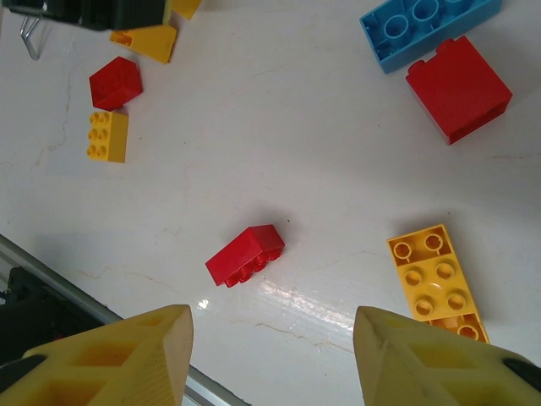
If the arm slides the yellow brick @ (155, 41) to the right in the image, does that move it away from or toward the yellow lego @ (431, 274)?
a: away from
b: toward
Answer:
b
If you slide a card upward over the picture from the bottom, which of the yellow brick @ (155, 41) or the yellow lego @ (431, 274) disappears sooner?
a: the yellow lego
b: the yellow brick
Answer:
a
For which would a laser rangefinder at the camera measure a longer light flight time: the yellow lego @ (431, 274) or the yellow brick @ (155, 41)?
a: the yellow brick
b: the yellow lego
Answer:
a
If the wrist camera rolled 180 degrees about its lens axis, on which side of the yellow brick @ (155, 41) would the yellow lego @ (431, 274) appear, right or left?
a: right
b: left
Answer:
b
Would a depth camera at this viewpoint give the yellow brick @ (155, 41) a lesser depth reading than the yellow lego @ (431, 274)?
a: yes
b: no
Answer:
b
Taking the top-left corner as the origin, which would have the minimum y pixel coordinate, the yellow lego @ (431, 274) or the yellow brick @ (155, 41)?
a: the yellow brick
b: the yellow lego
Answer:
a
